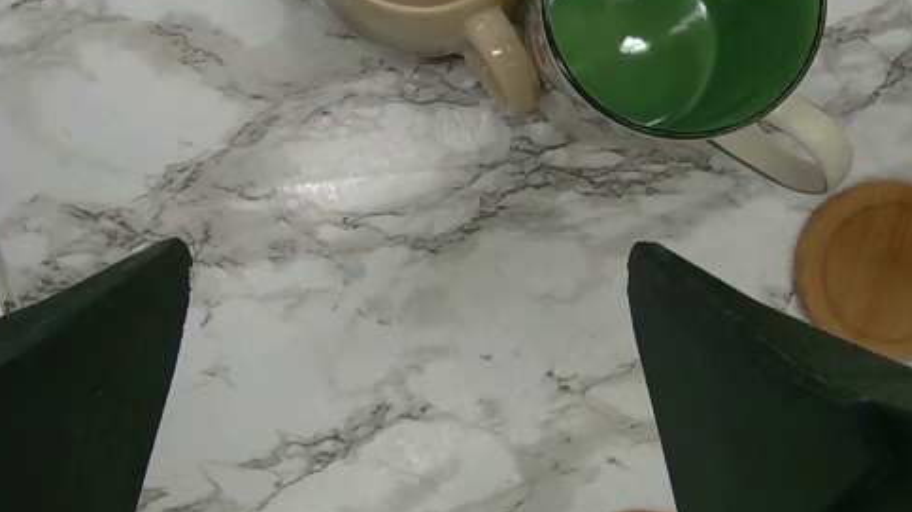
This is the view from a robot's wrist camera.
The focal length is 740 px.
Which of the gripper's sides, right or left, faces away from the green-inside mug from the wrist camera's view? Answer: left
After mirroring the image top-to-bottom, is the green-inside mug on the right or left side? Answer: right
